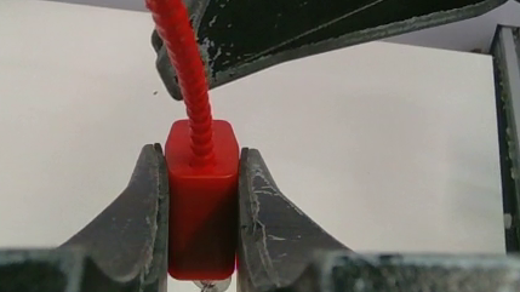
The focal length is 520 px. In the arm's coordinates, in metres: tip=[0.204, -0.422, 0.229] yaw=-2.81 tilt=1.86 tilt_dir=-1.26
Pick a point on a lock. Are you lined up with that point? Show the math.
Lock: at (200, 205)
Where the gripper would land if it went straight down: (209, 157)
Error right in the picture ≈ -0.001 m
Error up in the picture ≈ -0.030 m
Picture right, in the arm's axes = (cos(yaw), sin(yaw)) = (cos(-2.81), sin(-2.81)) = (-0.946, -0.326)
Picture up, in the arm's axes = (-sin(yaw), cos(yaw)) = (0.326, -0.946)
Move = error right × picture right + error up × picture up = -0.001 × (-0.946, -0.326) + (-0.030) × (0.326, -0.946) = (-0.009, 0.029) m
Goal = tip + move = (0.204, -0.422) + (-0.009, 0.029) = (0.195, -0.393) m
Length of the move = √((-0.009)² + 0.029²) = 0.030 m
Lined up (within 0.02 m)? 0.030 ≥ 0.02, so no
